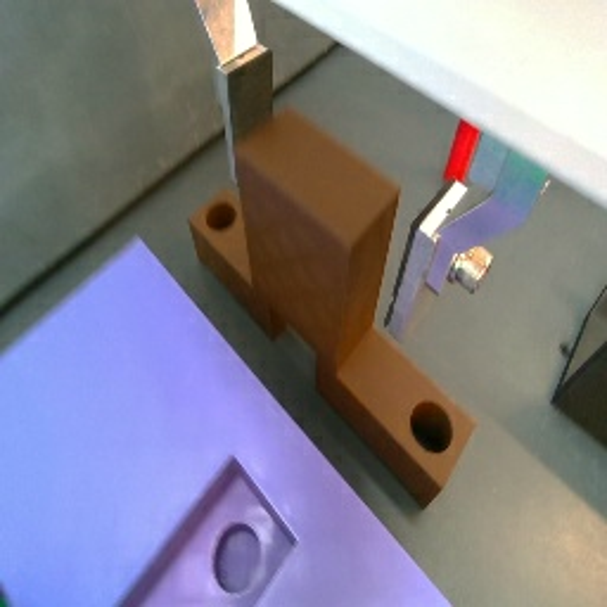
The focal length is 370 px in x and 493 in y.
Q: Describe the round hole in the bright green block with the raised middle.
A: The block with the raised middle is brown, not bright green, and it has a round hole at each end.
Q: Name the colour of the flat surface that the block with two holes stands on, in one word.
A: Grey
Q: Is pixel (x=290, y=333) farther from the camera than pixel (x=420, y=167)? True or false?
A: false
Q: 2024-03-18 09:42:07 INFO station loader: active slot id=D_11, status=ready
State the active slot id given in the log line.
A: D_11
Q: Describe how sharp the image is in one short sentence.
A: The image is slightly soft and grainy, with no very crisp detail.
